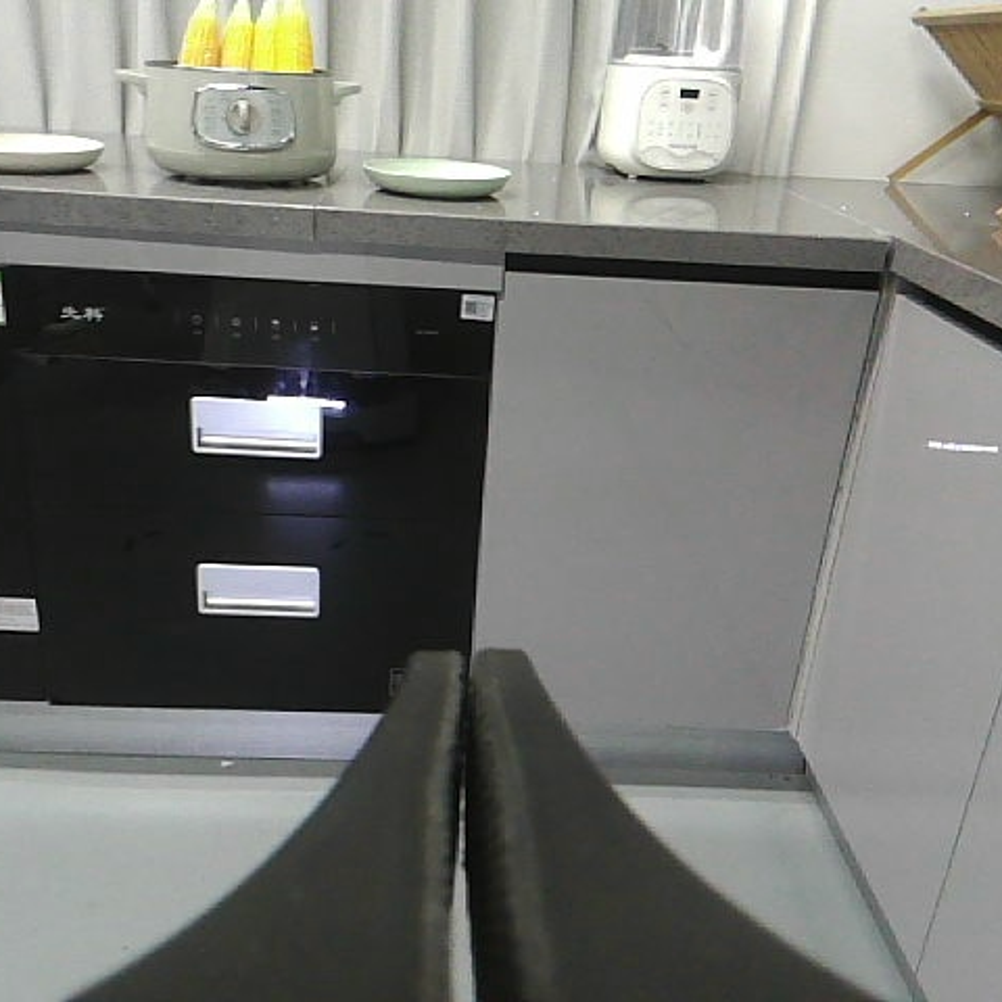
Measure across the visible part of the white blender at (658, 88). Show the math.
True size ≈ 20.9 cm
Edges: (604, 88), (740, 88)
Apparent size = 740 - 604 = 136 px
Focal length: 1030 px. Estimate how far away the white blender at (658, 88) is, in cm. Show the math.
Depth = focal length × true size / apparent size = 1030 × 20.9 / 136 = 158.3 cm
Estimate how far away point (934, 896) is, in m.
1.08
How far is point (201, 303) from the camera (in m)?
1.26
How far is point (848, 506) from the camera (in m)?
1.35
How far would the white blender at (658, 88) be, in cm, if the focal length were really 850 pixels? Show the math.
Depth = focal length × true size / apparent size = 850 × 20.9 / 136 = 130.6 cm
